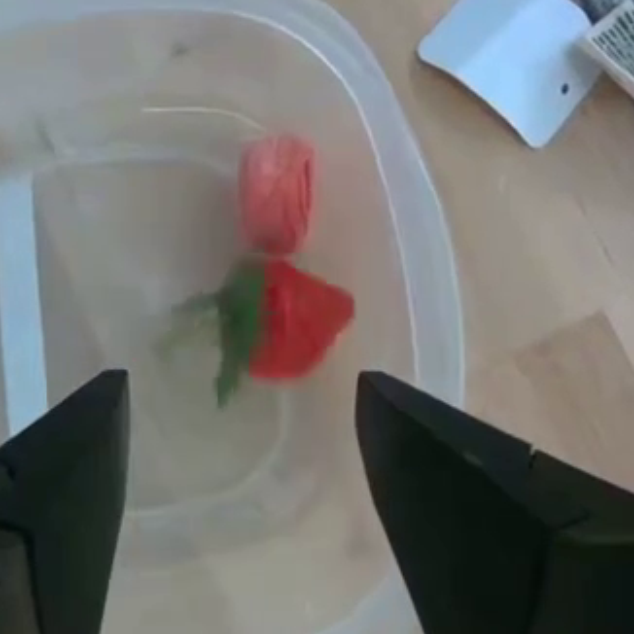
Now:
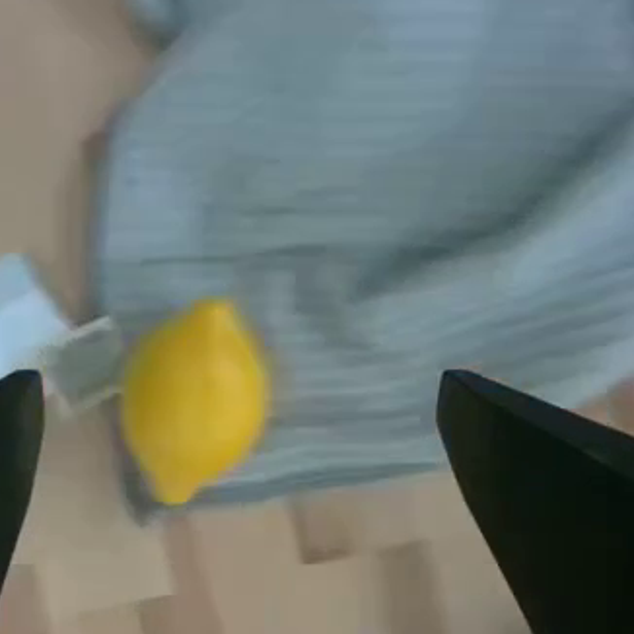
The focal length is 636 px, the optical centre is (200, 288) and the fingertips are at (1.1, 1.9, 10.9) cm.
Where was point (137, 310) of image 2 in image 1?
out of view
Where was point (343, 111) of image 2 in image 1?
out of view
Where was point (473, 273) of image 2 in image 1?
out of view
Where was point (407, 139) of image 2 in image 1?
out of view
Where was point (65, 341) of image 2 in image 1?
[592, 33]
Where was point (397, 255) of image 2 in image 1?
out of view
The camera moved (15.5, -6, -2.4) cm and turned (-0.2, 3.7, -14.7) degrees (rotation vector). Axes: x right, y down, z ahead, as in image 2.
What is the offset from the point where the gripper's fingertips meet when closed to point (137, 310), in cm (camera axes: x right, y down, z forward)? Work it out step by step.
Match in image 1: out of view, so can't triangulate
Depth ≈ 20.7 cm
Right of the camera = (x - centre x) * depth / focal length = (137 - 200) * 20.7 / 636 = -2.1 cm
Down from the camera = (y - centre y) * depth / focal length = (310 - 288) * 20.7 / 636 = 0.7 cm
Offset = (right, down, depth) - fingertips = (-2.1, 0.7, 20.7) - (1.1, 1.9, 10.9) = (-3.2, -1.2, 9.8) cm
Between the fingers? no
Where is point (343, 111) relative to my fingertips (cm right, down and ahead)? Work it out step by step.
Match in image 1: out of view, so can't triangulate
Depth ≈ 18.7 cm
Right of the camera = (x - centre x) * depth / focal length = (343 - 200) * 18.7 / 636 = 4.2 cm
Down from the camera = (y - centre y) * depth / focal length = (111 - 288) * 18.7 / 636 = -5.2 cm
Offset = (right, down, depth) - fingertips = (4.2, -5.2, 18.7) - (1.1, 1.9, 10.9) = (3.1, -7.1, 7.8) cm
Between the fingers? no
